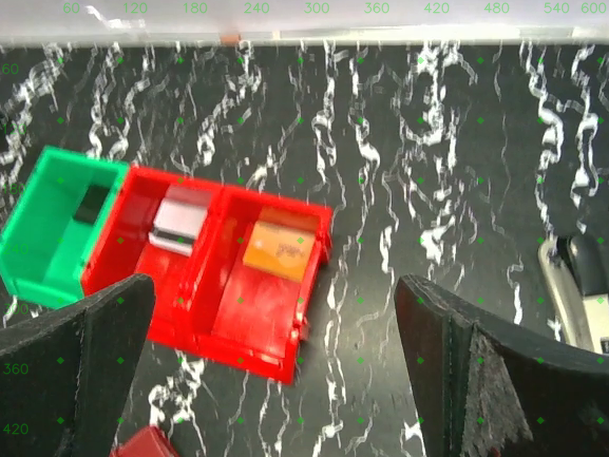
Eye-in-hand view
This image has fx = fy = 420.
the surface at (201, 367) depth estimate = 46.3 centimeters
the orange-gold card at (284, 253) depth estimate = 48.6 centimeters
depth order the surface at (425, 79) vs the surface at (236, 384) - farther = the surface at (425, 79)
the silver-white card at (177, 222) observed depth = 51.3 centimeters
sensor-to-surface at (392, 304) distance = 46.0 centimeters
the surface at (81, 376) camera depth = 9.2 centimeters
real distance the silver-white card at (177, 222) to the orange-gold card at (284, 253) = 14.1 centimeters
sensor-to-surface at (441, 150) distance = 51.4 centimeters
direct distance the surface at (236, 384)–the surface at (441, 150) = 36.7 centimeters
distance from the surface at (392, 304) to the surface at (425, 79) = 30.1 centimeters
